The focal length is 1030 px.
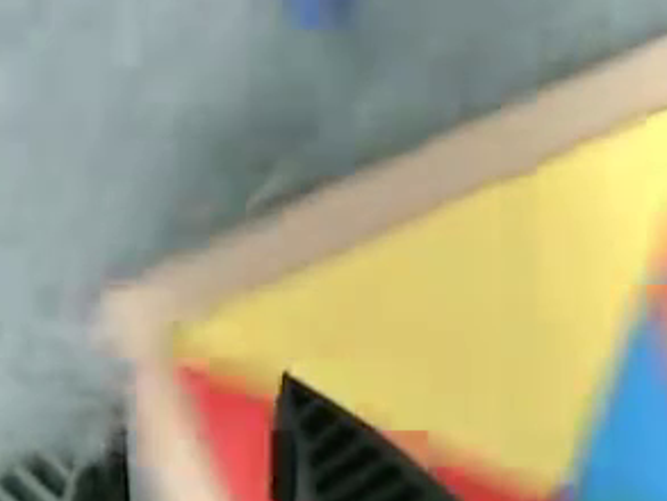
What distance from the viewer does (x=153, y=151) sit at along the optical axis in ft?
0.533

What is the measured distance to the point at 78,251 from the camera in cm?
16.2

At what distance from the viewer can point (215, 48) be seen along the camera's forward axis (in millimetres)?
164

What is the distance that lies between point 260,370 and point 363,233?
0.024m

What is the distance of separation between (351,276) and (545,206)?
2.8cm

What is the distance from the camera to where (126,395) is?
0.164m

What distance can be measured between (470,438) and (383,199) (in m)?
0.036

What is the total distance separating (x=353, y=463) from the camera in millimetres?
113

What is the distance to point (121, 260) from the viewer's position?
16.2 centimetres

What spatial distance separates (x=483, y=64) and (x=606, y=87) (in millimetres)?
19

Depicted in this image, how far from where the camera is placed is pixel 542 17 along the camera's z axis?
15.4 cm

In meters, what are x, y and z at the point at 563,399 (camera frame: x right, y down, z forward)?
(0.032, 0.021, 0.149)

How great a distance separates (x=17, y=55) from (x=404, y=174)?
6.5 centimetres

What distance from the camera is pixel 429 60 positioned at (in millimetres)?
160

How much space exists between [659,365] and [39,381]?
0.093 m

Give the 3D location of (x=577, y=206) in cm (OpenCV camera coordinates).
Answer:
(3.3, -0.6, 14.7)

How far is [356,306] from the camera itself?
14.7cm

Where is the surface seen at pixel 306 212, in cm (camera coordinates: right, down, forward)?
(-0.4, -0.5, 14.6)
